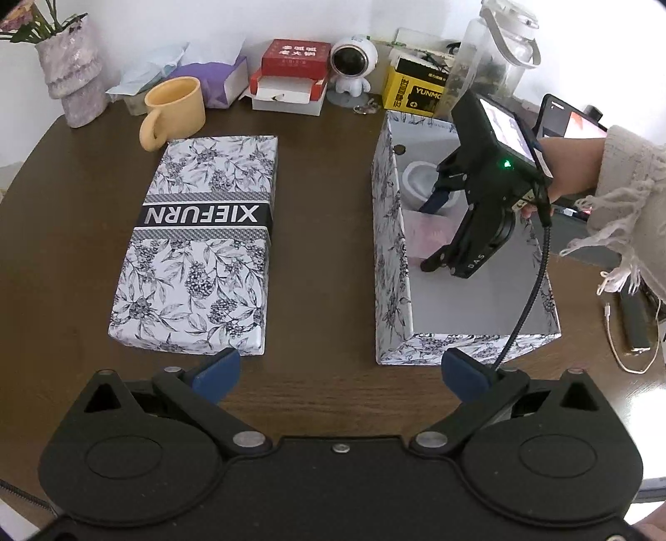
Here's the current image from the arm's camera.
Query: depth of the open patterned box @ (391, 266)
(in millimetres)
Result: 271 millimetres
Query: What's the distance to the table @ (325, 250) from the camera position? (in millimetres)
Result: 357 millimetres
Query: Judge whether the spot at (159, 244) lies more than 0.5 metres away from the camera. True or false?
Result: false
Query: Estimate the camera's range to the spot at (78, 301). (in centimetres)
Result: 28.3 centimetres
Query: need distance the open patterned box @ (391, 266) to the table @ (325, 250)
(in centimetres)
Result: 10.8 centimetres
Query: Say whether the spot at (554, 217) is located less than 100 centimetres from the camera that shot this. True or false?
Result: true
